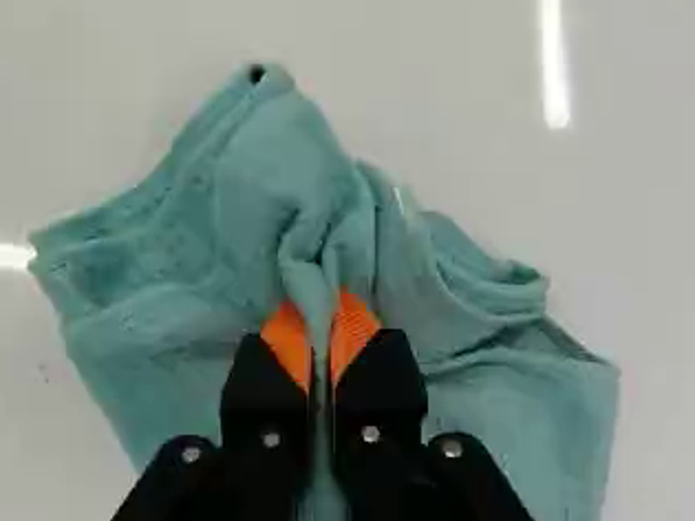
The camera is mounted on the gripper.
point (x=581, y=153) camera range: 10.1 inches
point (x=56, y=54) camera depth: 9.4 inches
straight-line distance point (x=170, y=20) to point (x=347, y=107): 3.9 inches
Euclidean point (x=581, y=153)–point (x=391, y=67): 3.9 inches
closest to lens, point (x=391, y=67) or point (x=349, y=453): Point (x=349, y=453)
